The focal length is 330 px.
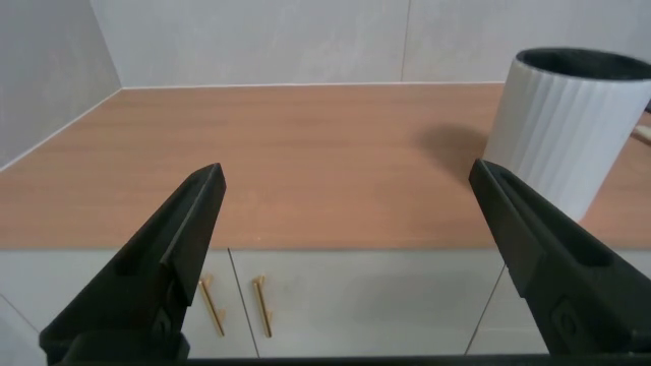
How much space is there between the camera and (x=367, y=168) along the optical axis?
1.682 ft

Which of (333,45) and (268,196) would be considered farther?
(333,45)

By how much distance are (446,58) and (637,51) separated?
1.544 feet

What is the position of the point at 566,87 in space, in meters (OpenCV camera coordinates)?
(0.239, -0.099, 0.318)

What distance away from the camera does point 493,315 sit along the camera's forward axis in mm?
509

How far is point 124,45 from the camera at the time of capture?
79.8cm

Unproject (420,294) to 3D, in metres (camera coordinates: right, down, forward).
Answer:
(0.139, 0.155, 0.474)

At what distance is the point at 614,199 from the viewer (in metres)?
0.443

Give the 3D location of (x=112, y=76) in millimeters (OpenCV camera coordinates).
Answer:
(-515, -270, 785)

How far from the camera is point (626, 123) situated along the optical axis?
32.4cm

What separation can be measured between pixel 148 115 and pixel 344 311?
580mm

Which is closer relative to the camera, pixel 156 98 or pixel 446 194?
pixel 446 194

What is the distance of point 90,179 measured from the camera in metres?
0.501

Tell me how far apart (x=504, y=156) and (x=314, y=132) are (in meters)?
0.333

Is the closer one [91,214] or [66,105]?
[91,214]

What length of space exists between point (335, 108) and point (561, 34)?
1.925 feet

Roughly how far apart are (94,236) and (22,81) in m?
0.390

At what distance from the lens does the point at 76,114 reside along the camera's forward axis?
68.3 cm

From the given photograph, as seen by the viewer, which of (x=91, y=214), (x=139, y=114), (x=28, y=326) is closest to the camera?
(x=91, y=214)

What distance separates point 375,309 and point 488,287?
0.166 metres

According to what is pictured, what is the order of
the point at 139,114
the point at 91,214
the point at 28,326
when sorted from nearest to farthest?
the point at 91,214
the point at 28,326
the point at 139,114

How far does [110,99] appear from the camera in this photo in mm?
794

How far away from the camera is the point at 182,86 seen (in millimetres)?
862
